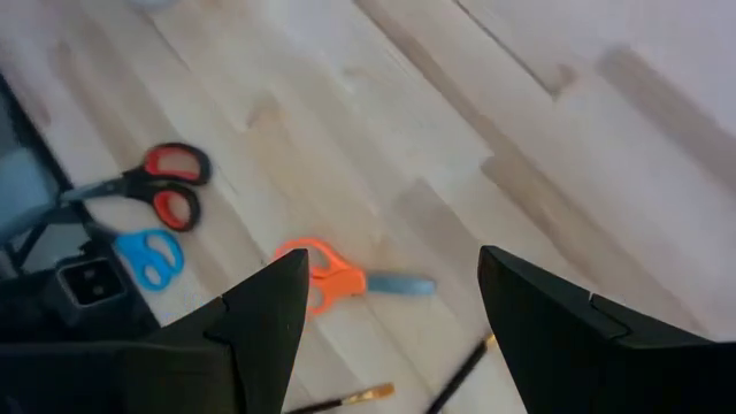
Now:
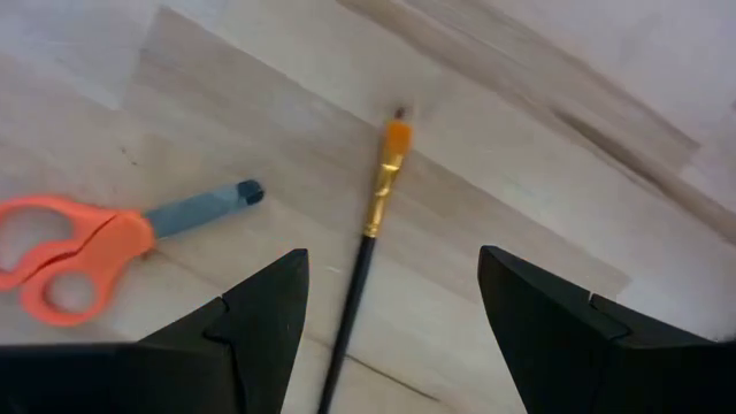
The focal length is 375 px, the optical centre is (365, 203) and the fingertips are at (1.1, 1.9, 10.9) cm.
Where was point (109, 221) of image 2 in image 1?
[346, 269]
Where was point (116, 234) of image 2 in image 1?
[347, 278]
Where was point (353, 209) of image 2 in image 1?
[483, 324]
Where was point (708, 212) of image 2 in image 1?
out of view
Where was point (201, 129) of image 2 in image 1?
[414, 242]
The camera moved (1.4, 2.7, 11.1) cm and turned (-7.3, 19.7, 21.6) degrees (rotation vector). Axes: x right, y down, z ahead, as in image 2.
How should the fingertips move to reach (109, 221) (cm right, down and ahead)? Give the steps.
In image 1: (346, 269)
Lens distortion: small
With the camera's turn undone = (346, 269) rotated by (7.3, -19.7, -21.6) degrees = (232, 252)
Disparity in x = 232 − 109 = 123 px
Pixels from centre = 232 − 365 = -133 px
Depth = (focal length × move right − pixels from centre × move ahead) ÷ disparity = (375 × 1.4 − (-133) × 11.1) ÷ 123 = (525 − (-1476.3)) ÷ 123 = 2001.3 ÷ 123 = 16.3 cm
Right of the camera ≈ -11.3 cm
Down from the camera ≈ 0.8 cm
From the fingertips = (right, down, depth) − fingertips = (-11.3, 0.8, 16.3) − (1.1, 1.9, 10.9) = (-12.4, -1.1, 5.4) cm
Is that point where the fingertips would close? no
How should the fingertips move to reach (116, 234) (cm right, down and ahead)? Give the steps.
In image 1: (347, 278)
Lens distortion: small
With the camera's turn undone = (347, 278) rotated by (7.3, -19.7, -21.6) degrees = (237, 260)
Disparity in x = 237 − 116 = 121 px
Pixels from centre = 237 − 365 = -128 px
Depth = (focal length × move right − pixels from centre × move ahead) ÷ disparity = (375 × 1.4 − (-128) × 11.1) ÷ 121 = (525 − (-1420.8)) ÷ 121 = 1945.8 ÷ 121 = 16.1 cm
Right of the camera ≈ -10.9 cm
Down from the camera ≈ 1.3 cm
From the fingertips = (right, down, depth) − fingertips = (-10.9, 1.3, 16.1) − (1.1, 1.9, 10.9) = (-12.0, -0.6, 5.2) cm
Is that point where the fingertips would close? no
